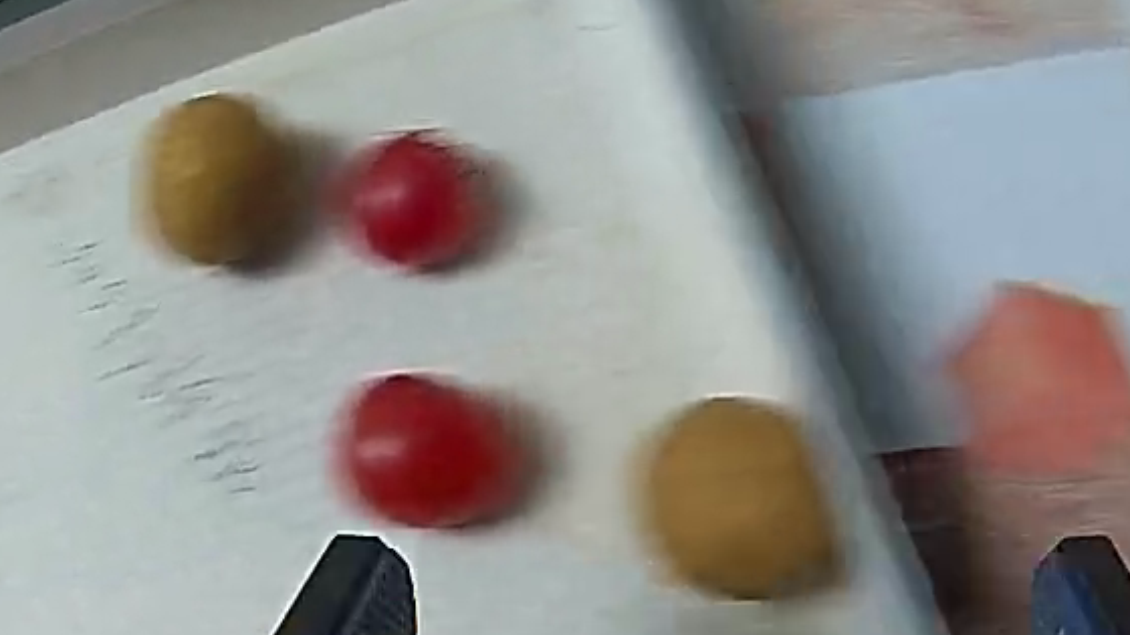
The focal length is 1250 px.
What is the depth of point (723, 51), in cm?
21.6
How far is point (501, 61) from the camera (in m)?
0.21
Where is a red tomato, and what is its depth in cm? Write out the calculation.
Position in the image: (422, 446)
Edge pixels: (340, 436), (515, 470)
Apparent size = sqrt((515 - 340)^2 + (470 - 436)^2) = 178 px
Real size: about 2.5 cm
Depth = focal length * real size / apparent size = 1250 * 2.5 / 178 = 17.6 cm
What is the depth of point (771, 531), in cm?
15.6
